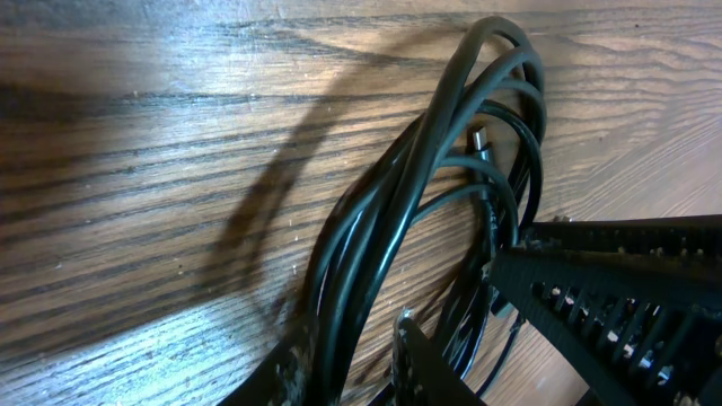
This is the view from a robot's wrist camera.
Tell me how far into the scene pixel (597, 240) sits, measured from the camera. roughly 0.140 m
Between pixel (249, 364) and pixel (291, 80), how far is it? roughly 0.083 m
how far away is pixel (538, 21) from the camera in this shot roughly 0.147 m
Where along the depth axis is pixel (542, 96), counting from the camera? roughly 0.150 m
